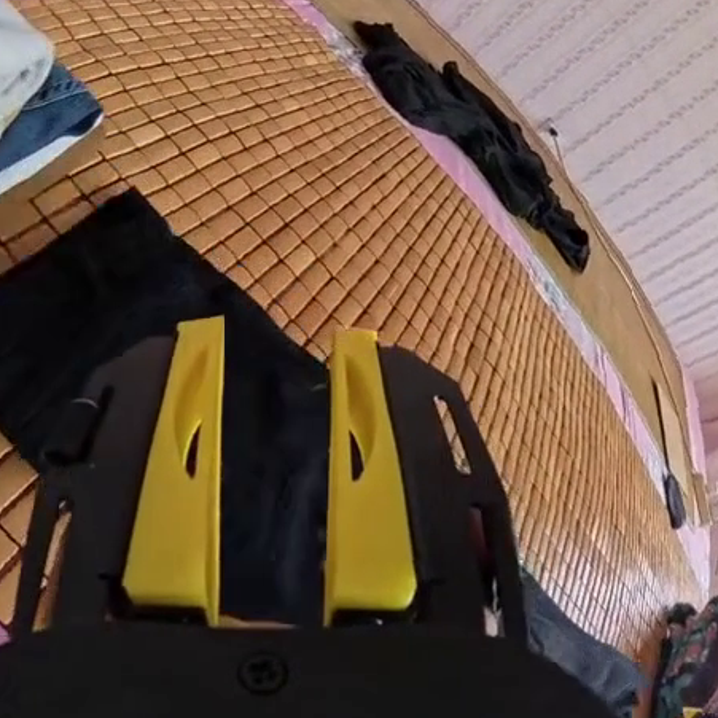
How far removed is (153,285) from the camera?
12.74 inches

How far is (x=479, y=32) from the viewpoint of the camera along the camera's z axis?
4.861ft

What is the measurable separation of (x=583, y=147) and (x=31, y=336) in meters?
1.996

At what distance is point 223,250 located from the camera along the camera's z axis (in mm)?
394

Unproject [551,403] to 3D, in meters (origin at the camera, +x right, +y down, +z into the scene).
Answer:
(0.334, 0.079, 0.748)

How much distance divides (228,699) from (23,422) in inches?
10.46

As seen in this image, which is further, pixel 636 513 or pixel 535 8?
pixel 535 8

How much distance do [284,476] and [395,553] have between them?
0.293 meters

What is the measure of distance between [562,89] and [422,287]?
5.029 feet

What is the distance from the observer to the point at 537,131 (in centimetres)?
164.8

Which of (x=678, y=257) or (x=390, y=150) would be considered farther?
(x=678, y=257)

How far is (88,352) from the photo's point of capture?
10.67 inches

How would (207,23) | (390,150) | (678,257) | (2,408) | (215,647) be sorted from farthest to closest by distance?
(678,257)
(390,150)
(207,23)
(2,408)
(215,647)

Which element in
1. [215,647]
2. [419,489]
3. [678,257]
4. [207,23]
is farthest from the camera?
[678,257]

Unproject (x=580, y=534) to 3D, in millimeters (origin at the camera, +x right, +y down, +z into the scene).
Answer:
(373, 289, 680)

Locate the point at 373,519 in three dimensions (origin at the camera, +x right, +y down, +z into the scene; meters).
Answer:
(0.003, 0.028, 0.076)

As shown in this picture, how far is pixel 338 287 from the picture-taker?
48.2cm

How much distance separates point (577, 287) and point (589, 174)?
904 mm

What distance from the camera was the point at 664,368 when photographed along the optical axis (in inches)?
62.16

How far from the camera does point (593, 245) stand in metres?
1.449

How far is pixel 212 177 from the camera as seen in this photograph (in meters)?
0.418

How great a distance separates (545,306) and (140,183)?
79.8 centimetres

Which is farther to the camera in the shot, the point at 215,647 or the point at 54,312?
the point at 54,312
